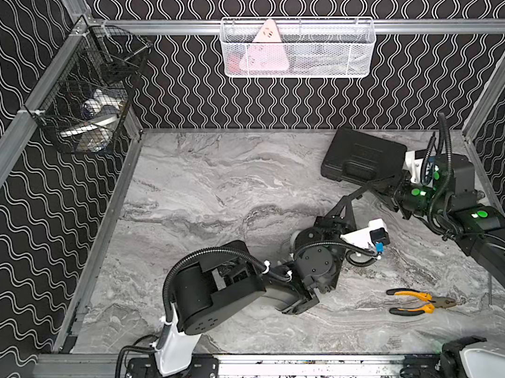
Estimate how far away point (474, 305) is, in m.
0.859
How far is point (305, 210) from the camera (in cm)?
103.1
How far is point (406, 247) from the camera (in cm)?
95.8
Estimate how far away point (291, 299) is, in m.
0.639
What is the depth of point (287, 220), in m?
1.008
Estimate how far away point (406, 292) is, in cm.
86.1
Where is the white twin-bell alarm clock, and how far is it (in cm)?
(318, 264), 63.5 cm
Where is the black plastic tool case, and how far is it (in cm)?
(352, 156), 109.0 cm
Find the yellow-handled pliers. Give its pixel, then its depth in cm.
(432, 301), 86.0 cm
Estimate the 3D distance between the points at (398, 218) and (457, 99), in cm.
47.2
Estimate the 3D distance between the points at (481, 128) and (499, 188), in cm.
23.1
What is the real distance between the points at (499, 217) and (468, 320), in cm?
40.3
